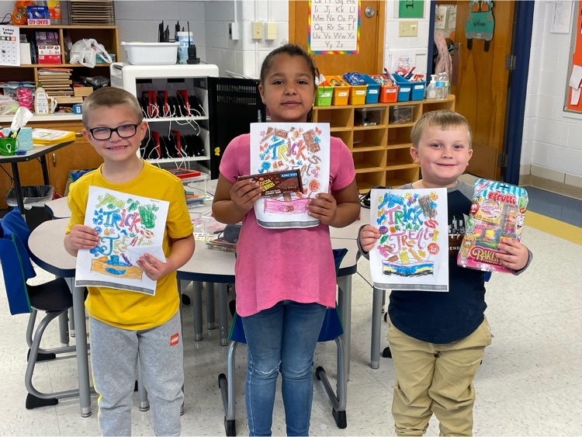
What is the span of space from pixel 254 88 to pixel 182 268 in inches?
48.9

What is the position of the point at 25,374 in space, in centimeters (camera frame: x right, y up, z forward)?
(-109, -64, 244)

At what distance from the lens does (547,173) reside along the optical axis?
18.3ft

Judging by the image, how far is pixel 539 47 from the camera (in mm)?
5492

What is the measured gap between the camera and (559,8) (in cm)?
521

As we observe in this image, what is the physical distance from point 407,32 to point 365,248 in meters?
3.94

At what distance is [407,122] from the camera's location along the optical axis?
5.00 metres

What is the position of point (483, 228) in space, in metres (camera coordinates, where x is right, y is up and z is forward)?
(0.49, -0.03, 1.52)

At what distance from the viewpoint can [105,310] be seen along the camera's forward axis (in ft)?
5.43

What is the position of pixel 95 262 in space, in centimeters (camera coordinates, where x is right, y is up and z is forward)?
(-53, -12, 162)

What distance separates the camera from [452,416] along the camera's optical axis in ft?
5.49

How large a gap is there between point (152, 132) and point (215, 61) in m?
1.10

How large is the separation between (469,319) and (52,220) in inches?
67.8

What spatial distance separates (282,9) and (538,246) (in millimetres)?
2551

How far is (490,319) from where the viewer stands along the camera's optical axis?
9.87 ft

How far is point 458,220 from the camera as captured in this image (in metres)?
1.60

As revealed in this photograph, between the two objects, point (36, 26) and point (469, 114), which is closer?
point (36, 26)

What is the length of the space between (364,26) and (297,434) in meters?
3.94

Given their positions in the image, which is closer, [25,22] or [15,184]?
[15,184]

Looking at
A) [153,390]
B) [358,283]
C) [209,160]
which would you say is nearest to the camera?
[153,390]

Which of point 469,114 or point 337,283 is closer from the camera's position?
point 337,283

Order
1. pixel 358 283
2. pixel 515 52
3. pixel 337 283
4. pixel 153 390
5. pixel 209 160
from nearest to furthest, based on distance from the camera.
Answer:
pixel 153 390, pixel 337 283, pixel 358 283, pixel 209 160, pixel 515 52

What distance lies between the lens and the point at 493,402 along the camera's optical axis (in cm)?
229
